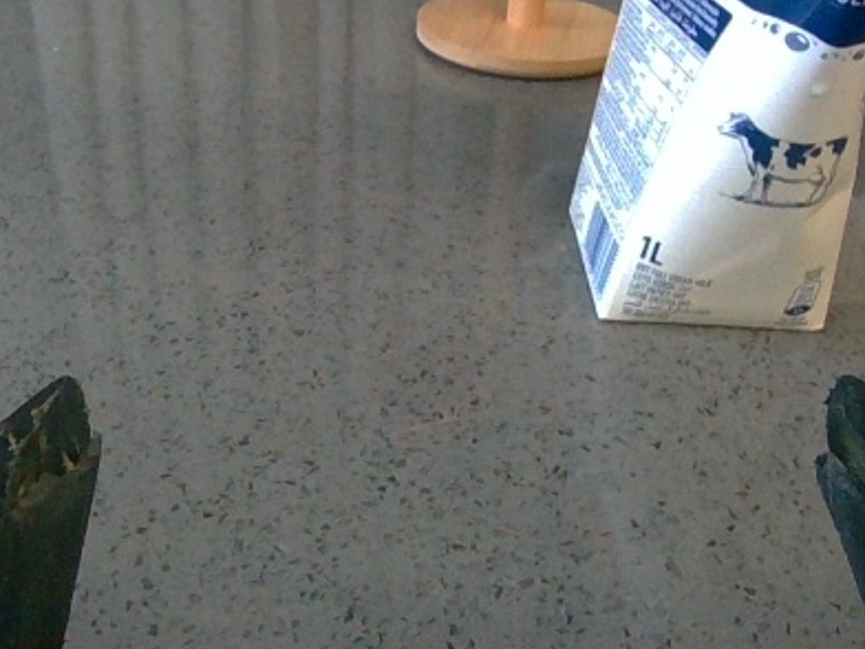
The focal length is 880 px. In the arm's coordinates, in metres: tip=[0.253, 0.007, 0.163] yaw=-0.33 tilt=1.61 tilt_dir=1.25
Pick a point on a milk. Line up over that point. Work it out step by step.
Milk: pixel (740, 38)
Where the gripper would land: below the picture
Error right in the picture ≈ 0.091 m
Error up in the picture ≈ 0.147 m
Picture right, in the arm's axes = (cos(yaw), sin(yaw)) = (cos(-0.33), sin(-0.33)) = (0.946, -0.324)
Picture up, in the arm's axes = (-sin(yaw), cos(yaw)) = (0.324, 0.946)
Move = error right · picture right + error up · picture up = 0.091 · (0.946, -0.324) + 0.147 · (0.324, 0.946) = (0.134, 0.110) m
Goal = tip + move = (0.253, 0.007) + (0.134, 0.110) = (0.387, 0.117) m
Distance to move = √(0.134² + 0.110²) = 0.173 m
Lined up before the move (within 0.02 m)? 0.173 ≥ 0.02, so no
